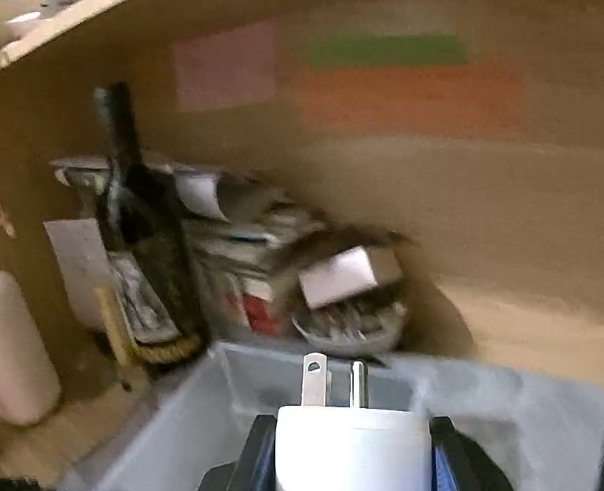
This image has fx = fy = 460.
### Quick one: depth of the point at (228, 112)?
It's roughly 49.9 cm from the lens.

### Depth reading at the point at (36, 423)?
The point at (36, 423) sits about 40.4 cm away.

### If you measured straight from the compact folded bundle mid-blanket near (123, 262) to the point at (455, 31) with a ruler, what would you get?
I can't answer that: there isn't a compact folded bundle mid-blanket in the photo.

